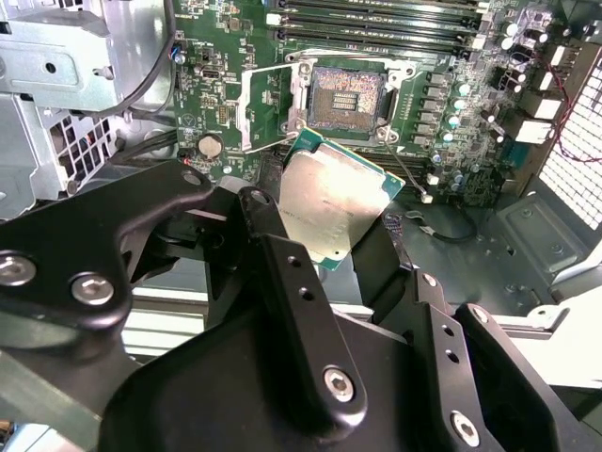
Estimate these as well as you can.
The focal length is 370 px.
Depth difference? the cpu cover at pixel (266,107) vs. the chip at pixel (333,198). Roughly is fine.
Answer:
About 17 cm further away.
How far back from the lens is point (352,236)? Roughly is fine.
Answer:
Somewhere near 15 cm.
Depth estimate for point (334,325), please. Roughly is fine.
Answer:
Point (334,325) sits about 8 cm away.
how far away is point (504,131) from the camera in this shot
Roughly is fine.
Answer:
It's 32 cm away.
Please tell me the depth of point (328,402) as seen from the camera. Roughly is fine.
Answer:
Around 6 cm.
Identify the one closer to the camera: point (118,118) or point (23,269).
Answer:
Should be point (23,269).
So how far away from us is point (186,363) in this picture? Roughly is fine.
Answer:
6 cm or so.
